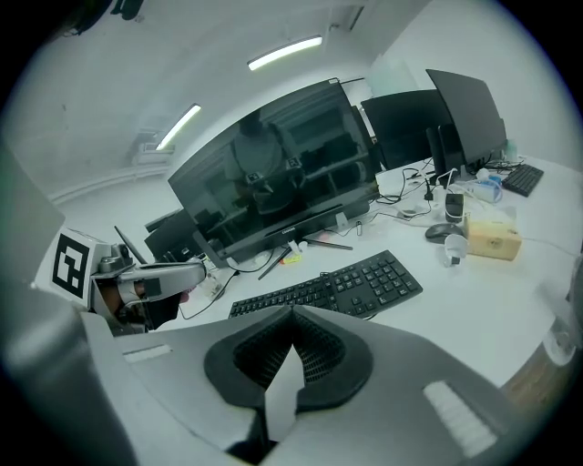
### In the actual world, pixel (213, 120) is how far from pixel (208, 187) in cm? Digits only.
316.9

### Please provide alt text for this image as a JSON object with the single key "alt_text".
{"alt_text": "Fisheye view over a gripper towards an office desk with dark screens, a keyboard, a mouse and cables under ceiling lights."}

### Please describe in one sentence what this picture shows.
A wide-angle view from a gripper-mounted camera shows a white desk with several switched-off monitors, keyboards, cables and assorted small items, with the gripper in the foreground.

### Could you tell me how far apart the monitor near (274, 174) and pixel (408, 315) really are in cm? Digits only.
43.4

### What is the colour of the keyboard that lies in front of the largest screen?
Black

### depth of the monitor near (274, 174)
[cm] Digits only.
36.4

